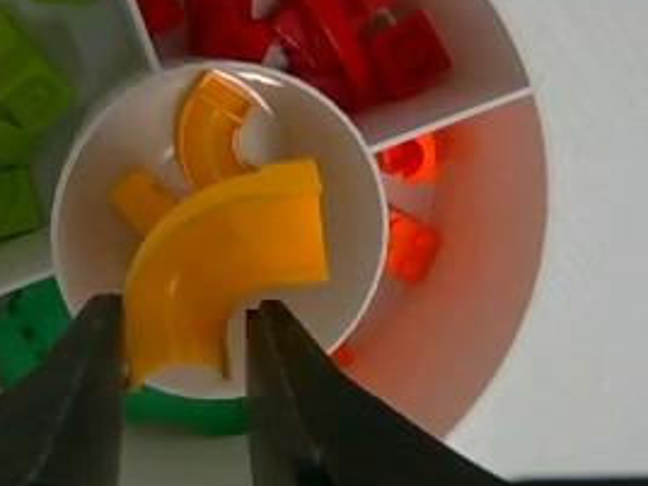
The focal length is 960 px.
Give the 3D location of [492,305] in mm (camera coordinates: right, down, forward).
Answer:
(38, 14, 227)

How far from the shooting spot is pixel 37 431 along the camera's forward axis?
91mm

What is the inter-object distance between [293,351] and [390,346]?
13.8 cm

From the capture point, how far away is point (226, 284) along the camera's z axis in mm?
150

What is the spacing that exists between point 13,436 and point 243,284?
0.07 m

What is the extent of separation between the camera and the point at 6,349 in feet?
0.77

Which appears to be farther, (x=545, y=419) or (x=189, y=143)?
(x=545, y=419)

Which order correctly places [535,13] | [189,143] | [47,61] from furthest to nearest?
[535,13] > [47,61] > [189,143]

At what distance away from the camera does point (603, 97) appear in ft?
1.01

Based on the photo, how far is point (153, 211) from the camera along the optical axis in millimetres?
175

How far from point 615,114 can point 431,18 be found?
0.10m

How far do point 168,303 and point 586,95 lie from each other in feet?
0.65

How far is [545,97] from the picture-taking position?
1.000ft

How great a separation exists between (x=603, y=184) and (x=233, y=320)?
0.631 ft

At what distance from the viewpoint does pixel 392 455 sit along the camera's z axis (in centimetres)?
8.7

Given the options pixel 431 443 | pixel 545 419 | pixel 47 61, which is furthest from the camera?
pixel 545 419

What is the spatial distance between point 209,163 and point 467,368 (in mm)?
86

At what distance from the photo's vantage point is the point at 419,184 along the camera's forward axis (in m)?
0.26

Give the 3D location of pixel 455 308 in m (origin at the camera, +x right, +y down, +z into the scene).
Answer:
(0.032, 0.016, 0.241)

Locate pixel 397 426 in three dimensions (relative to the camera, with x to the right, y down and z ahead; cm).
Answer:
(0.7, 1.8, 9.6)

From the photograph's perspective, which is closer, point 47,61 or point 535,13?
point 47,61

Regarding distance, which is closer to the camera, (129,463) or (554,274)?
(129,463)

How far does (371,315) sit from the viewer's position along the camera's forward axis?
0.881 feet
